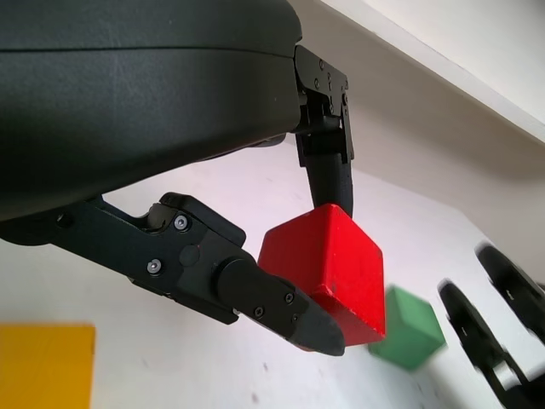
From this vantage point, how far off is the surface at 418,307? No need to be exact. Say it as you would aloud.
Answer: two hundred eighty millimetres
